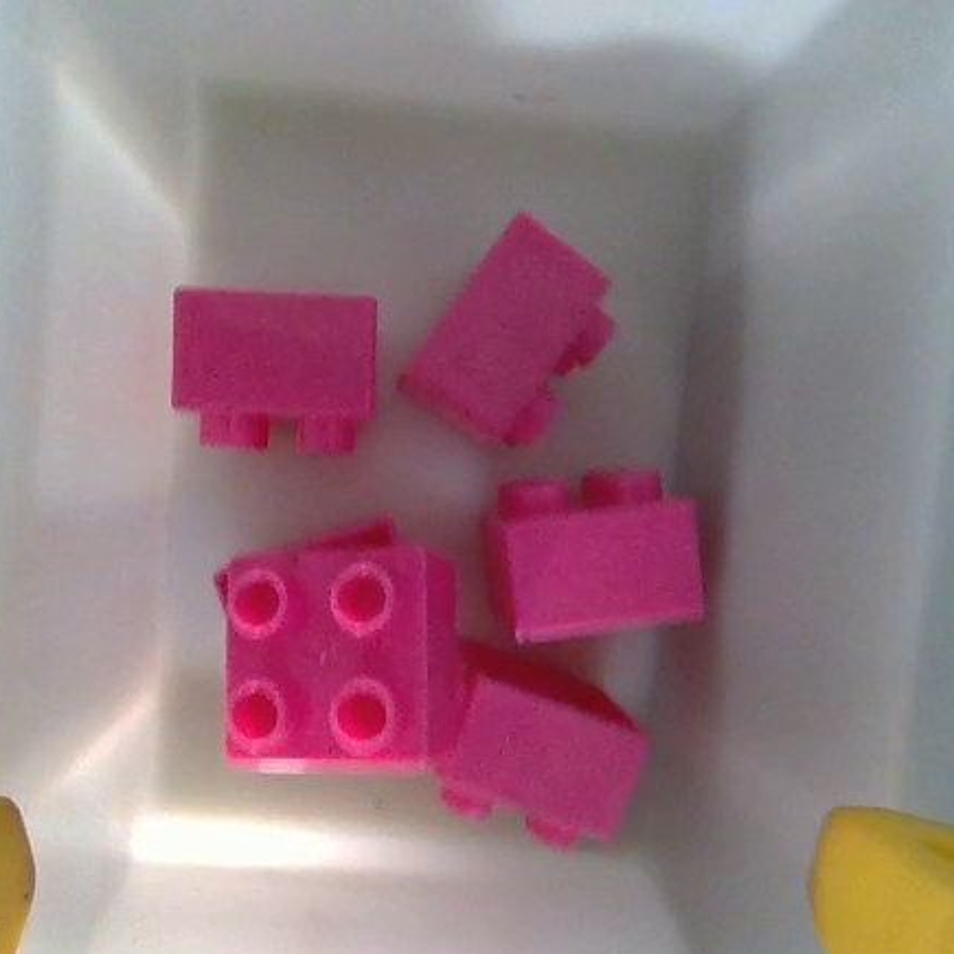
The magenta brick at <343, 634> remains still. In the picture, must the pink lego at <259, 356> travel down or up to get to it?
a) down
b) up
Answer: a
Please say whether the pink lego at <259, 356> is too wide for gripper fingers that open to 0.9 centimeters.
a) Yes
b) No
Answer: a
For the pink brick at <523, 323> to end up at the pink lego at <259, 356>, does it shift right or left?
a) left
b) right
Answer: a
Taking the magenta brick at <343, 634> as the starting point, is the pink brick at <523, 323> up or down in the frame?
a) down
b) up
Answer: b
